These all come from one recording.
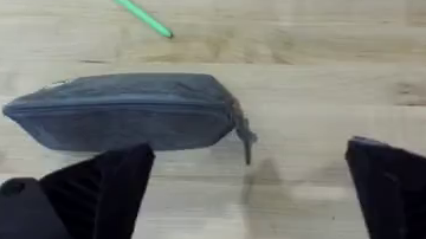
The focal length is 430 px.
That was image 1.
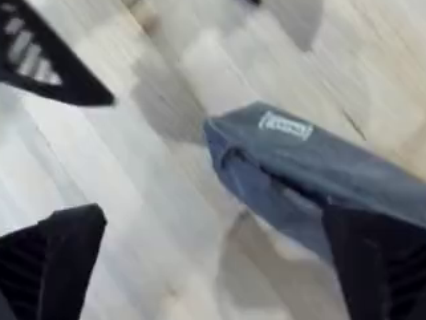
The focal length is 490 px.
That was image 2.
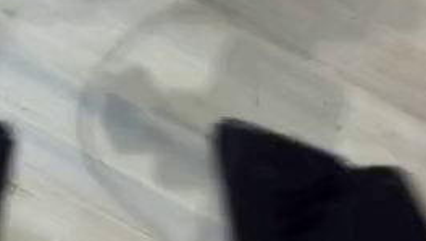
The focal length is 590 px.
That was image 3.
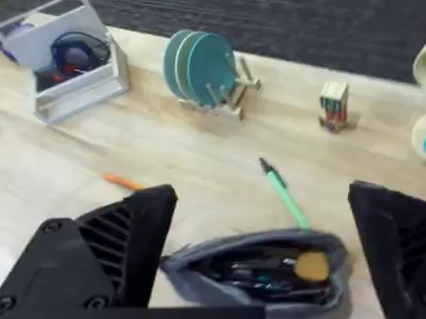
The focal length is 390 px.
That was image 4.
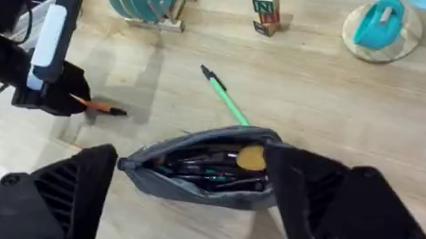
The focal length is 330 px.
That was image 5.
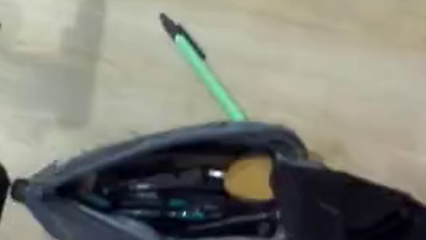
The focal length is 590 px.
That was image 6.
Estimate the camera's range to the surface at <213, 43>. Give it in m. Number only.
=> 0.538
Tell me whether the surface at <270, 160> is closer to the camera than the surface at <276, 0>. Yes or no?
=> yes
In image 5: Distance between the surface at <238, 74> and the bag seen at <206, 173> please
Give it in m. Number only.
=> 0.175
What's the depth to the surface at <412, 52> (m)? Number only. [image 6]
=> 0.495
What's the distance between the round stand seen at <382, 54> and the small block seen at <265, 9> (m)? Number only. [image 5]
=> 0.175
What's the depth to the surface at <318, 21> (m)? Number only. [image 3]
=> 0.456
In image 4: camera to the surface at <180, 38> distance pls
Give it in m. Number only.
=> 0.617
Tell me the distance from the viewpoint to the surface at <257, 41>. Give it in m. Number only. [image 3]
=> 0.456
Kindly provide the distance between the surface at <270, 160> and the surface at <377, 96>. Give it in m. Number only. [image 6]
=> 0.105
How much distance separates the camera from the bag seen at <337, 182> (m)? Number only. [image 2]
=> 0.303
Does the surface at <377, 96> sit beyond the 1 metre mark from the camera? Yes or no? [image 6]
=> no
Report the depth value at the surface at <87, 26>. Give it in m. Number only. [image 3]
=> 0.443
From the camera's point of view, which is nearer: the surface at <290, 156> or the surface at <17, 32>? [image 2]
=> surface at <17, 32>
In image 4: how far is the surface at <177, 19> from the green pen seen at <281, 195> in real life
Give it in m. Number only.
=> 2.014
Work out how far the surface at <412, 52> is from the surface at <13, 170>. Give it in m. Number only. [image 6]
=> 0.366
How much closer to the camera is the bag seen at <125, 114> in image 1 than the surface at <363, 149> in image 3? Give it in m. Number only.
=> 0.063
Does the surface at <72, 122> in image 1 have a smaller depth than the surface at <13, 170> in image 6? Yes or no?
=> yes
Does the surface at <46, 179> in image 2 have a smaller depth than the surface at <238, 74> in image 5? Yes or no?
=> yes
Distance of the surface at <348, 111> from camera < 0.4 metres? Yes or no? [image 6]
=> no
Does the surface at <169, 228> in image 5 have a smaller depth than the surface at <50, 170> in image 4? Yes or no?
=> yes
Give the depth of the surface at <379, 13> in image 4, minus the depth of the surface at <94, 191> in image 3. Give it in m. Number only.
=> 1.332
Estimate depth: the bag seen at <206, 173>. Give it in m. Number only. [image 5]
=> 0.467
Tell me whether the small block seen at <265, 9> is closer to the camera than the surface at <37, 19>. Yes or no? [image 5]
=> yes
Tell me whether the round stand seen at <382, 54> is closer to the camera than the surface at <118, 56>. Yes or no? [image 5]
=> yes
